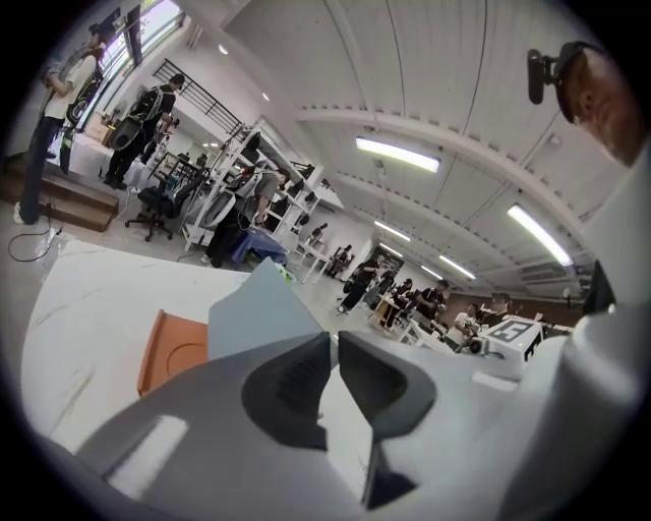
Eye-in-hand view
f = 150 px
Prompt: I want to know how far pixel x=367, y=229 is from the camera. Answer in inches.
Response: 205.6 in

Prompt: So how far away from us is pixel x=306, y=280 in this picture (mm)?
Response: 3671 mm

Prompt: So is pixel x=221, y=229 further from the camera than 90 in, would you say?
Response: no

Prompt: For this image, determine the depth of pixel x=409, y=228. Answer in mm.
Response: 4416 mm

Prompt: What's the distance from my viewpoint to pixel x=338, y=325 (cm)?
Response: 253.6 cm

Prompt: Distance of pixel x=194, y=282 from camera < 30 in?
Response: yes

